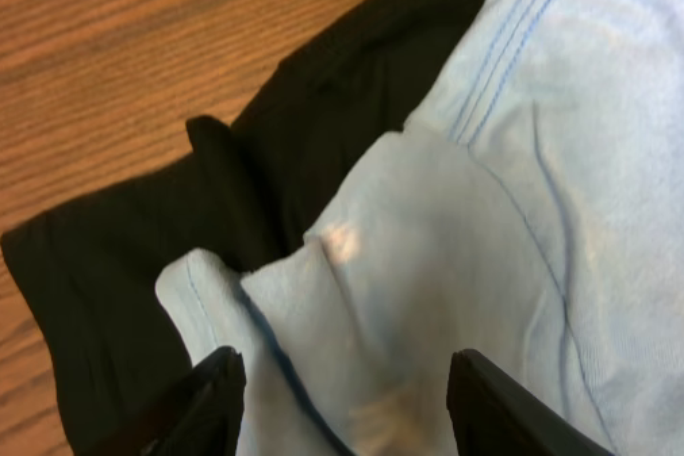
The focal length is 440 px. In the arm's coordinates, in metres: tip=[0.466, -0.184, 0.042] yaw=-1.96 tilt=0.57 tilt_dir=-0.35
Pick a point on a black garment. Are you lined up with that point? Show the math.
Black garment: pixel (233, 203)
Going straight down, the gripper lands at: (346, 352)
Gap right in the picture ≈ -0.033 m
Gap up in the picture ≈ 0.041 m
Picture right, in the arm's axes = (cos(yaw), sin(yaw)) = (cos(-1.96), sin(-1.96)) = (-0.379, -0.925)
Picture up, in the arm's axes = (-sin(yaw), cos(yaw)) = (0.925, -0.379)
Move = gap right × picture right + gap up × picture up = -0.033 × (-0.379, -0.925) + 0.041 × (0.925, -0.379) = (0.050, 0.015) m
Goal = tip + move = (0.466, -0.184) + (0.050, 0.015) = (0.516, -0.169) m
Distance to move = √(0.050² + 0.015²) = 0.052 m
Lined up (within 0.02 m)? 0.052 ≥ 0.02, so no
